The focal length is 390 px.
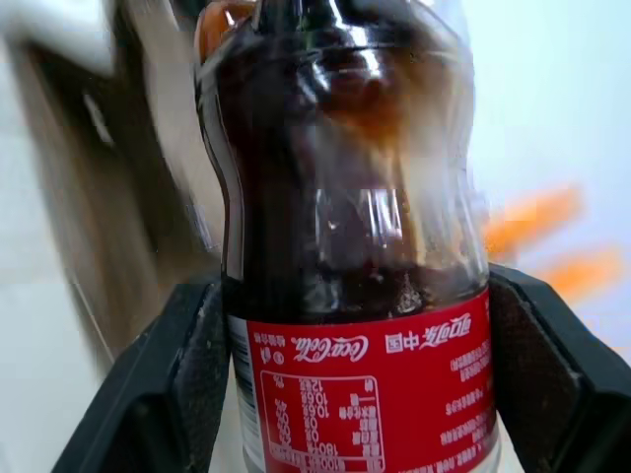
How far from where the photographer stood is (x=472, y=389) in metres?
0.07

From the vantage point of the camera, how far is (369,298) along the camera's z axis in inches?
2.58

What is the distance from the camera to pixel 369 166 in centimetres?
6.9

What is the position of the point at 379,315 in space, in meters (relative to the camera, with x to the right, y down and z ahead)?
(0.011, 0.013, 0.065)

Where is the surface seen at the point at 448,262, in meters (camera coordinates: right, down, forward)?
(0.025, 0.005, 0.071)

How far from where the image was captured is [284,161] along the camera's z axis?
7.1 centimetres

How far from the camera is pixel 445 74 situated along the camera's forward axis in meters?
0.08

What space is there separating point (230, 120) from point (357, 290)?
0.04m

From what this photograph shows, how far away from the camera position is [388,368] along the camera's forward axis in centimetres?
6.4

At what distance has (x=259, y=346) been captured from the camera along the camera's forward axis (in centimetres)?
7.1

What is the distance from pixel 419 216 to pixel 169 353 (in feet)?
0.16

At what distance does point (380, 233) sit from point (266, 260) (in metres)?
0.02

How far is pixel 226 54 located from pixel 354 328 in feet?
0.19

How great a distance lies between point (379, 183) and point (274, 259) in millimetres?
23

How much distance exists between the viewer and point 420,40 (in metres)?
0.07

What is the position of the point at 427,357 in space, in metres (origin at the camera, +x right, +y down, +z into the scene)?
(0.020, 0.020, 0.066)

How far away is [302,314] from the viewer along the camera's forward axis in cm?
6.7

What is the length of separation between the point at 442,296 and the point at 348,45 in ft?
0.15
